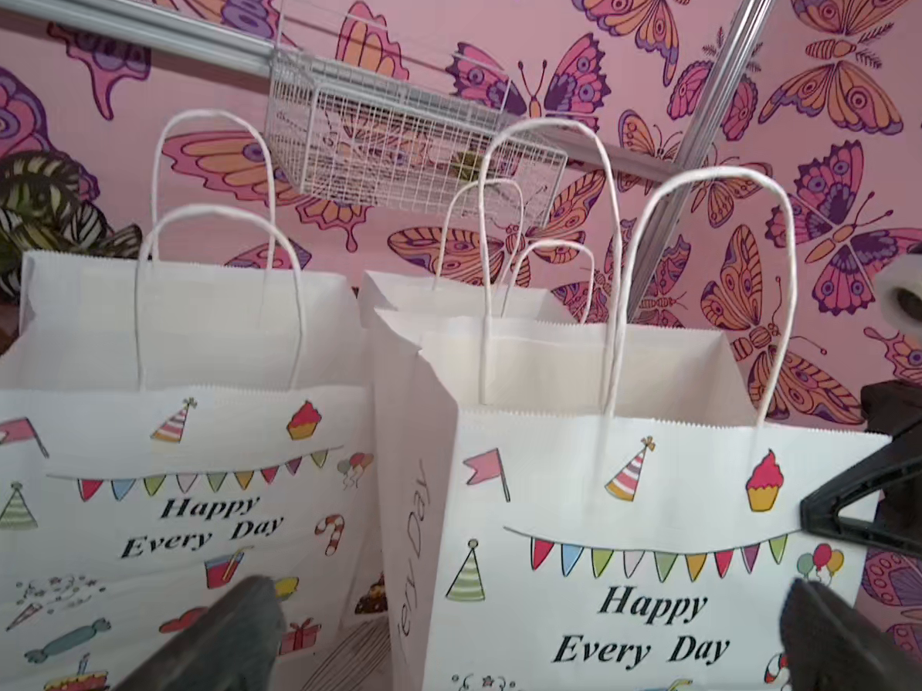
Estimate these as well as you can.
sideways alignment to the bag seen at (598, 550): 1 inch right
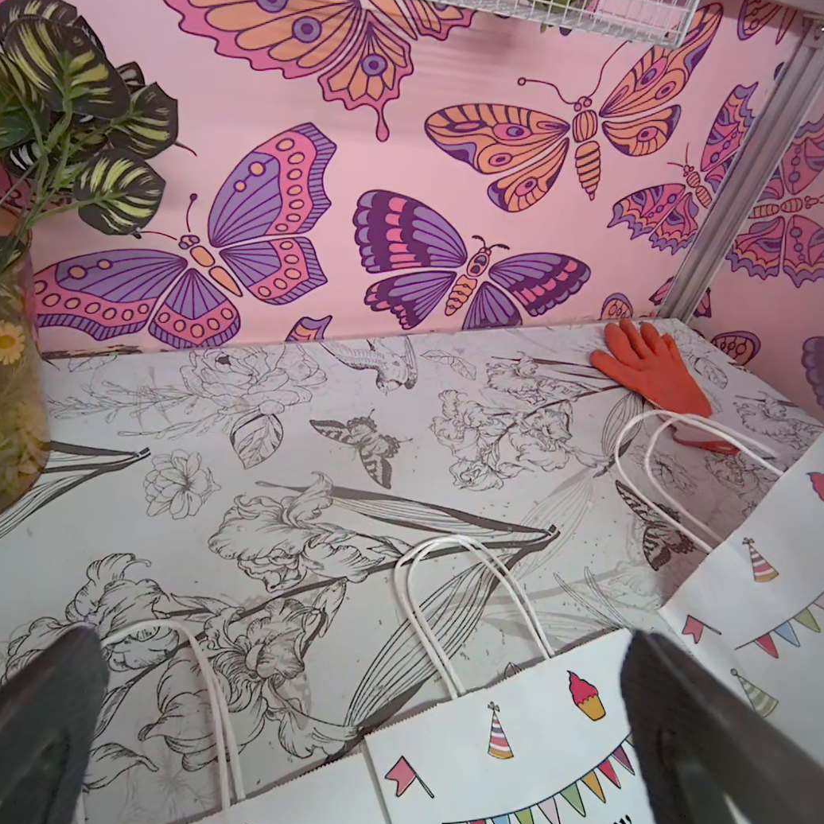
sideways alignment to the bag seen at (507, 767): 3 inches right
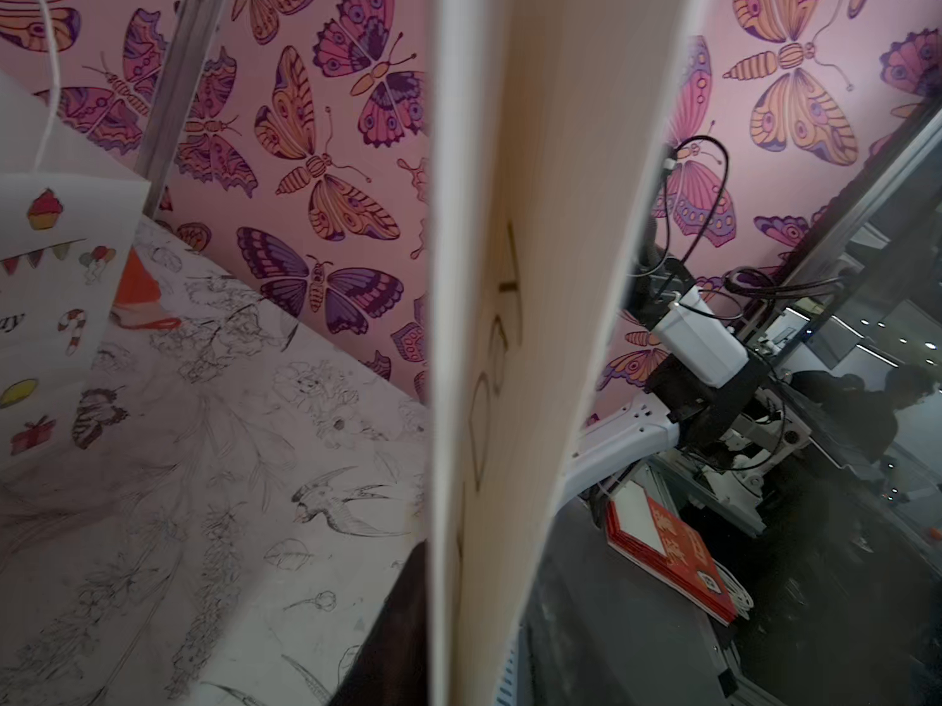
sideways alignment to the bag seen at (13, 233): 12 inches left
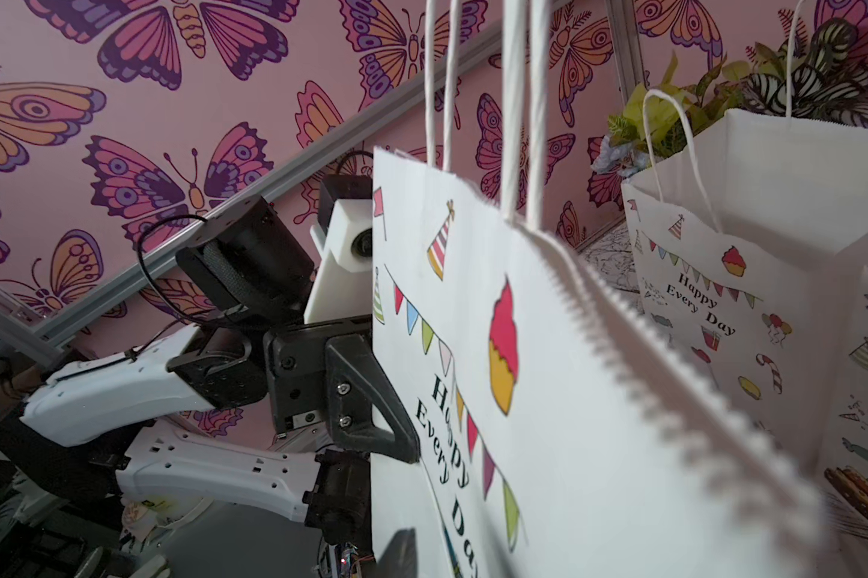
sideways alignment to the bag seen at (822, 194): 12 inches right
